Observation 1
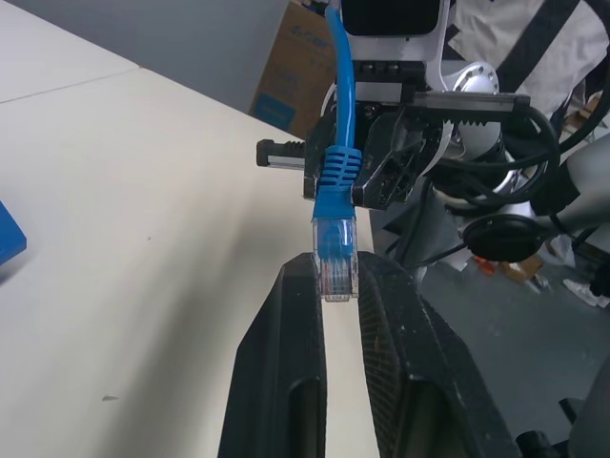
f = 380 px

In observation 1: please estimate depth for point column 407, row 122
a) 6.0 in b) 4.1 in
a) 6.0 in
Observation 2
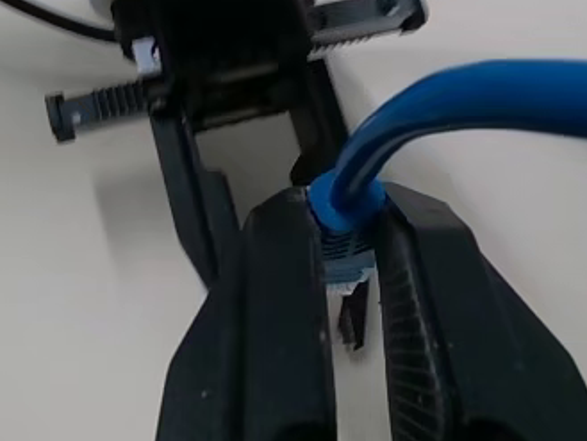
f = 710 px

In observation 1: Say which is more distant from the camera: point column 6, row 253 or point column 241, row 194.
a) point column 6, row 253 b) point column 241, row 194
b) point column 241, row 194
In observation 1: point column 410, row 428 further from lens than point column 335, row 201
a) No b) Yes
a) No
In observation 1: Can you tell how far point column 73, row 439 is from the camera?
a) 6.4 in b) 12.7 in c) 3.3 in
a) 6.4 in
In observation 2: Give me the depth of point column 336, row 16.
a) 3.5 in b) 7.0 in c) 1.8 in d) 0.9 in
b) 7.0 in
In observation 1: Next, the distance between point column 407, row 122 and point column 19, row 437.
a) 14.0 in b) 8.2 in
b) 8.2 in
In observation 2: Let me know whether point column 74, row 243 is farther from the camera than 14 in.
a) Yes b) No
b) No
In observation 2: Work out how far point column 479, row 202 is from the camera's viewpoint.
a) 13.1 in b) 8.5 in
b) 8.5 in
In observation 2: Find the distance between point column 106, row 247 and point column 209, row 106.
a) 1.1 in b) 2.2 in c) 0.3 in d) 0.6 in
b) 2.2 in
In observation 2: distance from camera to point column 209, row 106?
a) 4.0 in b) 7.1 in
b) 7.1 in
